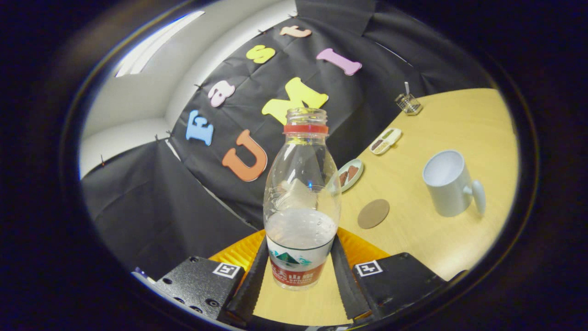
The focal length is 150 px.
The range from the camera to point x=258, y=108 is 85.4 centimetres.
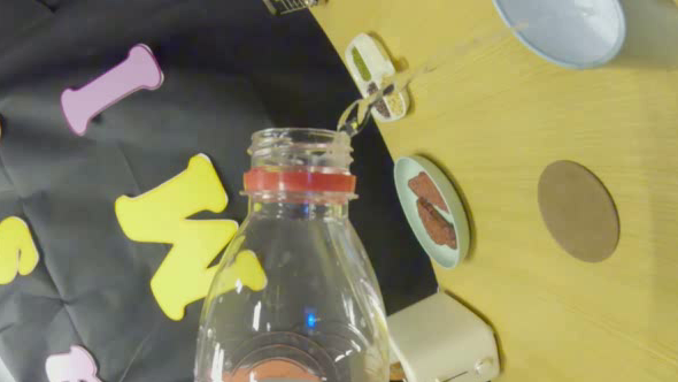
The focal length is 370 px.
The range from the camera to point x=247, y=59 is 77.3 centimetres.
